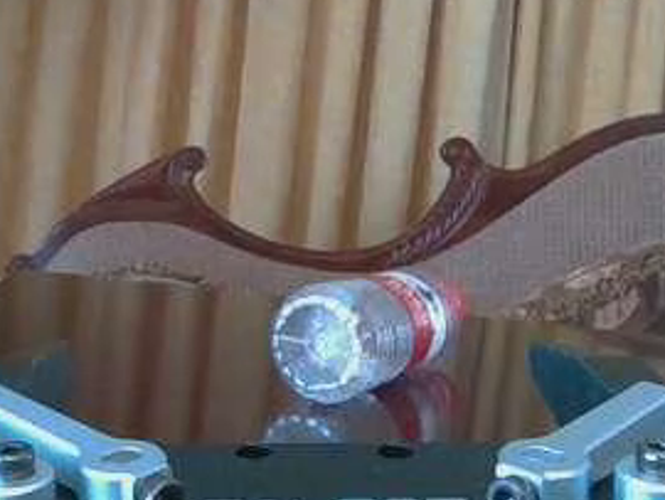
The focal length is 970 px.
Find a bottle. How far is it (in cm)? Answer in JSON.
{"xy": [343, 333], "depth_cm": 50.9}
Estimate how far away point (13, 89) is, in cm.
252.6
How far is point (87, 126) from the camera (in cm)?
253.7
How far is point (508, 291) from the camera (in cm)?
191.7
